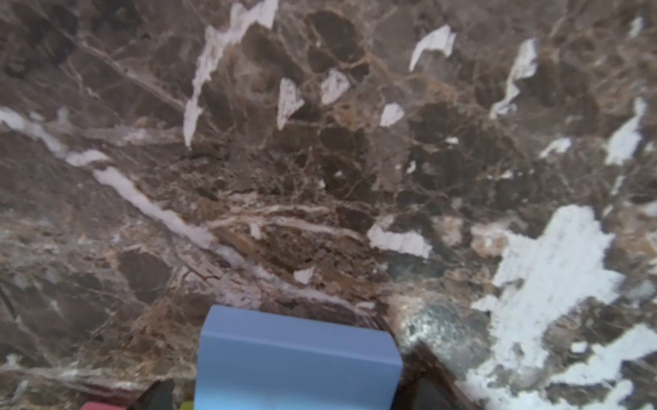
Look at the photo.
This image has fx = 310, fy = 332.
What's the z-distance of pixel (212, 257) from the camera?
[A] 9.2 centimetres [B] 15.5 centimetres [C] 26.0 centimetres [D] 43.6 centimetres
A
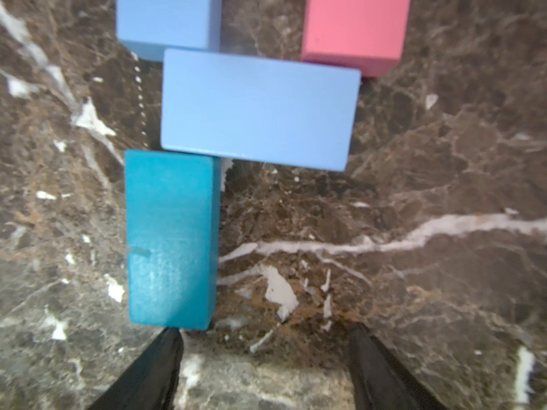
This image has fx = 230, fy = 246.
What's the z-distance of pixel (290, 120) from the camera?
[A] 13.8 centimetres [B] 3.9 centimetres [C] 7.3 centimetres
C
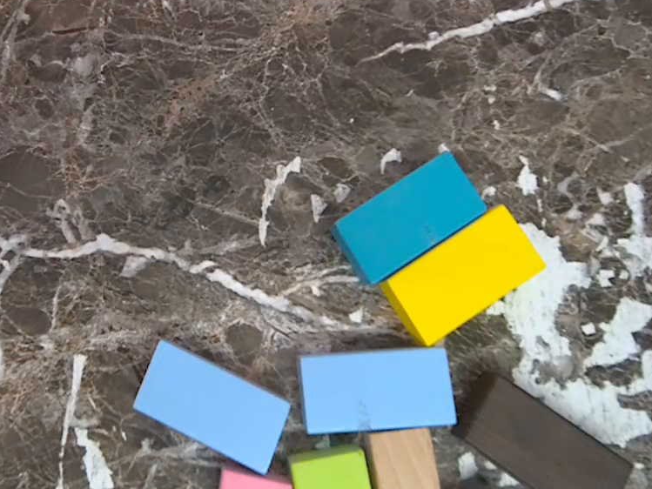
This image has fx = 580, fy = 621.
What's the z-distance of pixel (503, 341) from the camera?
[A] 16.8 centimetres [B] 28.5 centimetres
B
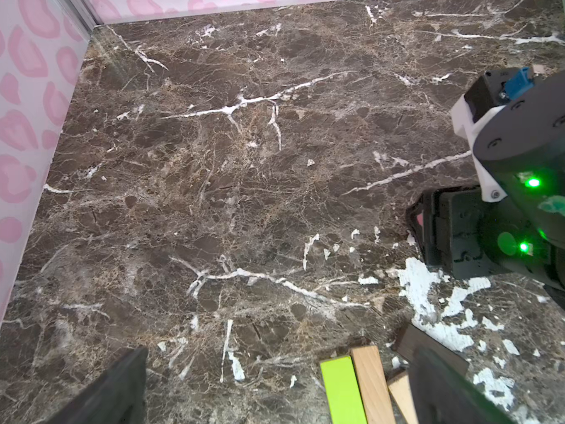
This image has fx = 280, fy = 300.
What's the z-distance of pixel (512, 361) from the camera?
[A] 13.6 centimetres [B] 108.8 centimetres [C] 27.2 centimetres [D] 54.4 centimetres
C
